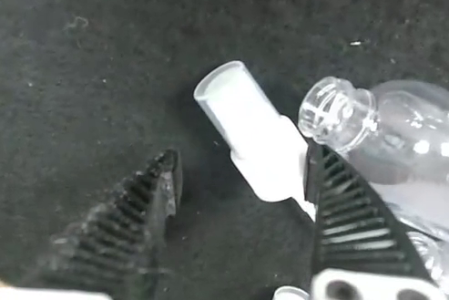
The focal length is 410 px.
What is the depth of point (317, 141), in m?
0.128
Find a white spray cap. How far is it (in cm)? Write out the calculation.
Pixel: (244, 121)
Endpoints: (234, 163), (293, 124)
Size in the image = √((293 - 234)² + (163 - 124)²) = 71 px
Actual size ≈ 2.3 cm
Depth = focal length × actual size / size in the image = 410 × 2.3 / 71 = 13.3 cm
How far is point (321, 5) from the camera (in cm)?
12.7
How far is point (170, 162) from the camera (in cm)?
12.8
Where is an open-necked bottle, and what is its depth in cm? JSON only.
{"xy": [417, 158], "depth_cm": 12.7}
